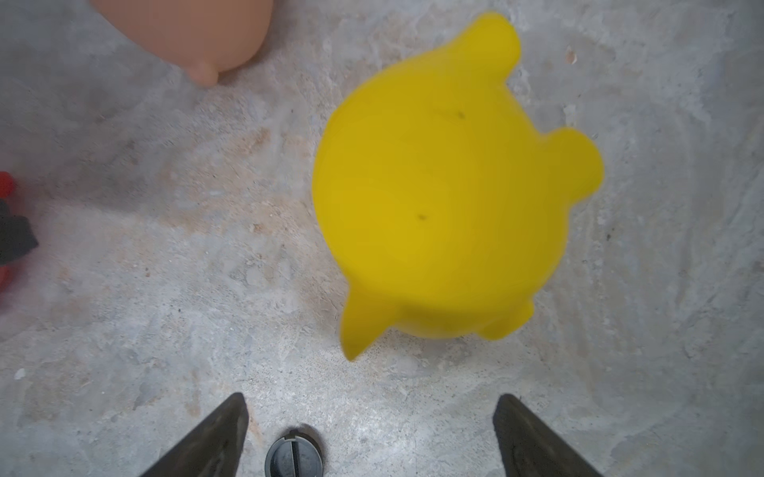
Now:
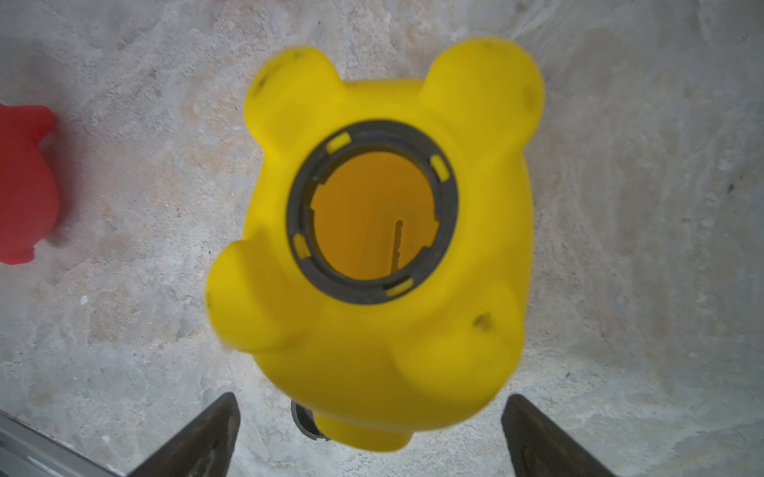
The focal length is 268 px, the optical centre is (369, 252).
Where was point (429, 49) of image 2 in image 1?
hidden
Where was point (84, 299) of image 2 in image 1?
[20, 373]
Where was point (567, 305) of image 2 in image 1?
[511, 335]
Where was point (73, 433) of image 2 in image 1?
out of view
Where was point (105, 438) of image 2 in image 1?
out of view
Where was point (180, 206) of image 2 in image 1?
[150, 266]
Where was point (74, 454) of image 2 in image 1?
out of view
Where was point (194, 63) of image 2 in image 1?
[174, 137]
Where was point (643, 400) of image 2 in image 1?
[581, 414]
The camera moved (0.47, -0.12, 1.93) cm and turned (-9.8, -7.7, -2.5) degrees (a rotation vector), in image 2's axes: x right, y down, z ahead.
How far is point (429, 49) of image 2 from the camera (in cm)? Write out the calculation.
Same point in image 1: hidden, so can't triangulate
Depth by eye ≈ 15.3 cm
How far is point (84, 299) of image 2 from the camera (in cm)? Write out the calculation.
Same point in image 1: (20, 373)
Lens distortion: small, but non-square pixels can throw off triangulation
Depth by eye ≈ 22.4 cm
